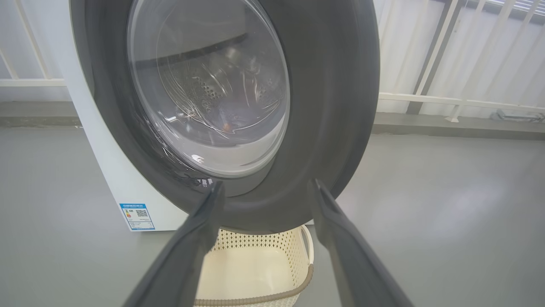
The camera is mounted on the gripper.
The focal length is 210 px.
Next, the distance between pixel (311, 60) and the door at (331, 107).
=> 4.8 centimetres.
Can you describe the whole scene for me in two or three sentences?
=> A white front-loading washing machine with a large round door, grey-rimmed with a clear centre, stands on a smooth grey floor. A cream-coloured basket with small holes sits below the door, and the two dark fingers of a gripper reach in from the bottom of the view. White railings run along the background.
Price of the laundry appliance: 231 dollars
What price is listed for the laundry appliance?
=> 231 dollars
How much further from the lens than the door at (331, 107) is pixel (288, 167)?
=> 5.9 centimetres.
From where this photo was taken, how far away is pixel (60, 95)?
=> 97.1 centimetres.
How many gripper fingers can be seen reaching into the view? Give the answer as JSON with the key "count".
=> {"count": 2}
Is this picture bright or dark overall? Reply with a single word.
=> Bright
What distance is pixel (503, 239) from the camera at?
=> 64.1 centimetres.
